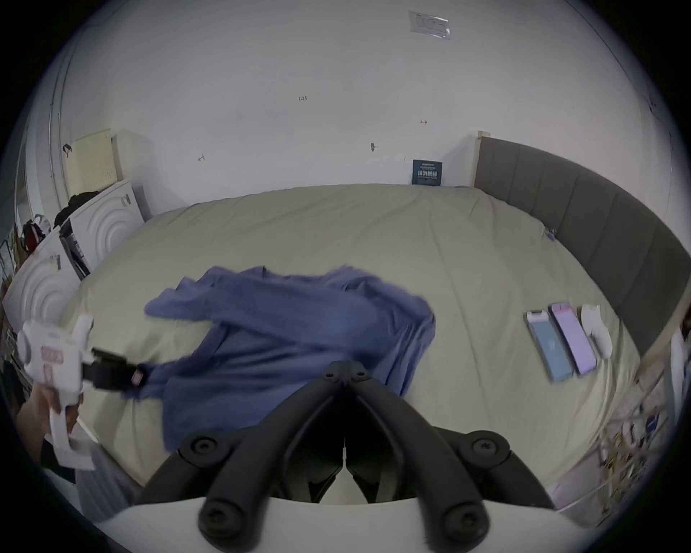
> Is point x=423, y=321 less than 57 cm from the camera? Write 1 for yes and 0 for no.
1
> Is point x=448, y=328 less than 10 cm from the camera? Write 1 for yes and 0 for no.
0
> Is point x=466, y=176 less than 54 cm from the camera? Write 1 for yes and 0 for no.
0
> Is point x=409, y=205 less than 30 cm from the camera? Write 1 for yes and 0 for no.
0
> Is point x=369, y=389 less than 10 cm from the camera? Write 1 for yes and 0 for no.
1
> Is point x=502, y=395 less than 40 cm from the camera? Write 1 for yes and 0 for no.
1
